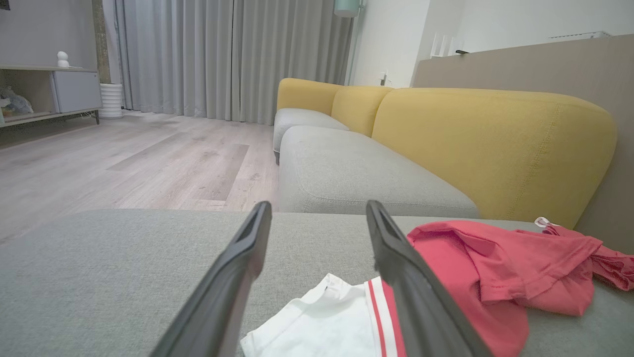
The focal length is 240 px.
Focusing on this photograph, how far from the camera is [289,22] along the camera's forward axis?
120.67 inches

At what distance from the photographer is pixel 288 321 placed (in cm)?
21.1

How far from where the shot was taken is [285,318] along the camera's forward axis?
213mm

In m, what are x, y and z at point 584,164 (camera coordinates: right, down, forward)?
(0.732, -0.068, 0.627)

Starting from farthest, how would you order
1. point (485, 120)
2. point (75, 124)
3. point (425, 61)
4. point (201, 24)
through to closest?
1. point (201, 24)
2. point (75, 124)
3. point (425, 61)
4. point (485, 120)

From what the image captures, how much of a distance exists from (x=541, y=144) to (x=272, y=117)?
10.549 ft

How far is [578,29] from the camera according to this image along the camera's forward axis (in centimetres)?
93.0

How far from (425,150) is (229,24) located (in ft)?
10.23

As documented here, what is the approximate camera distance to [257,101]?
11.029 ft

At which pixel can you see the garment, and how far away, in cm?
(476,267), 23.1 cm

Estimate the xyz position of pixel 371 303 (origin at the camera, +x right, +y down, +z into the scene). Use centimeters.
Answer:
(5.2, 10.9, 23.1)

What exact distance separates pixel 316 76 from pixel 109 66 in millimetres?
2475

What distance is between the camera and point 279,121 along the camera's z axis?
1876mm

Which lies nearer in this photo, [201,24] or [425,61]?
[425,61]

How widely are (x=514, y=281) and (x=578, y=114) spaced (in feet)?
2.26

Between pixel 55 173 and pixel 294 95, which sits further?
pixel 294 95

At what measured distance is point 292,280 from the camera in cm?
26.0

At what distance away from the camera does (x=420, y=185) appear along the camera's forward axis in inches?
28.41
